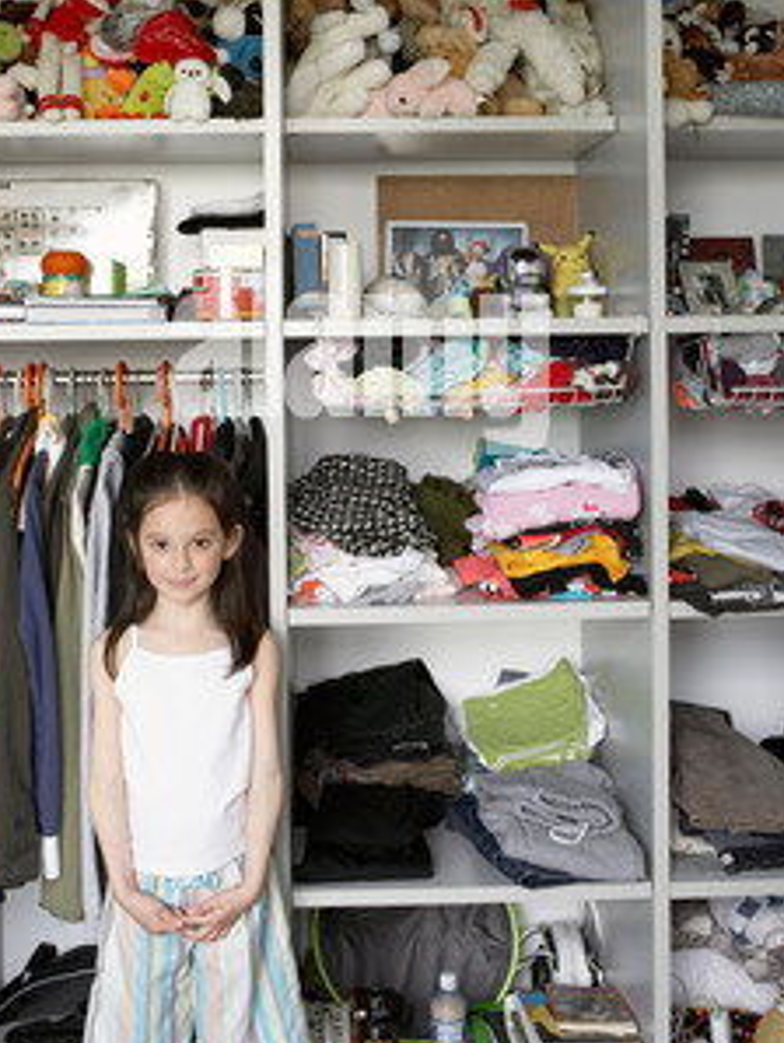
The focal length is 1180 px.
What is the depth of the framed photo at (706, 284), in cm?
240.2
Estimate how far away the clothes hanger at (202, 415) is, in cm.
222.1
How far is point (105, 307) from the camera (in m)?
2.19
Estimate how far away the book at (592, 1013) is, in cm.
220.5
